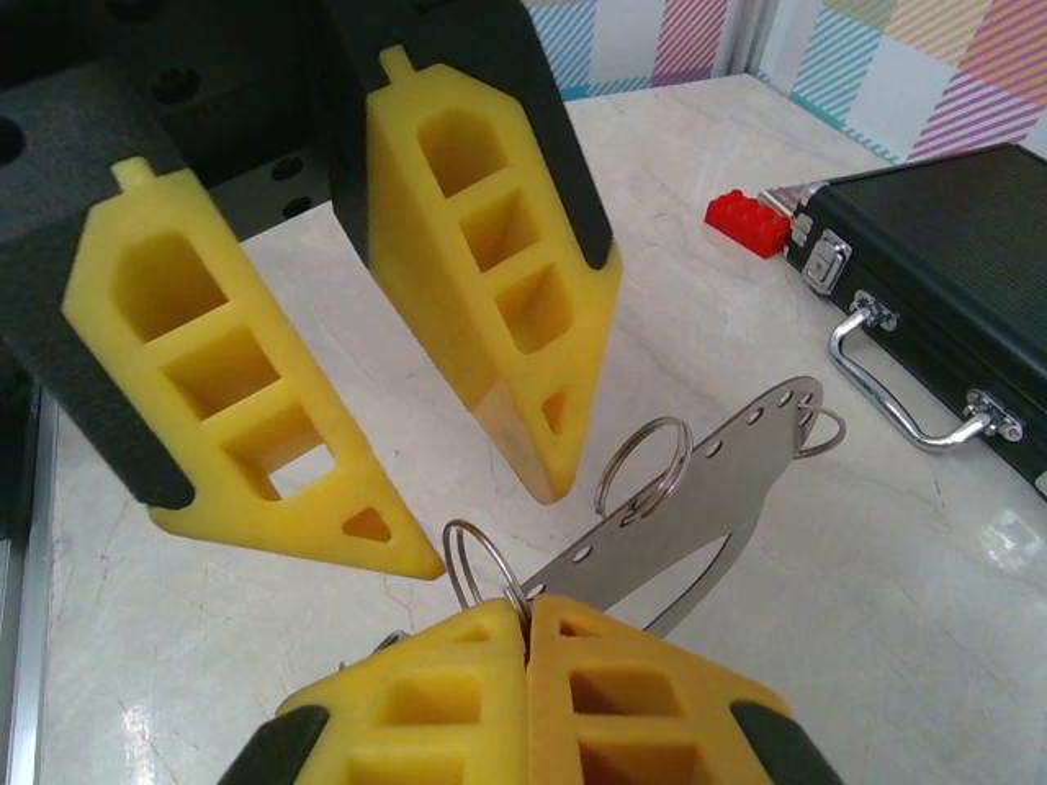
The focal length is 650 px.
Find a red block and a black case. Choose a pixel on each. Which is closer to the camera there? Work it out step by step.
Red block: pixel (740, 216), depth ≈ 50.2 cm
Black case: pixel (946, 233), depth ≈ 41.0 cm
Depths: 41.0 < 50.2
Closer to the camera: black case
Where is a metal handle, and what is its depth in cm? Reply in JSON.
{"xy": [871, 314], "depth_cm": 41.2}
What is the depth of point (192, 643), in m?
0.287
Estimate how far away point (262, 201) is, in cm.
12.3
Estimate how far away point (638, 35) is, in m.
0.718
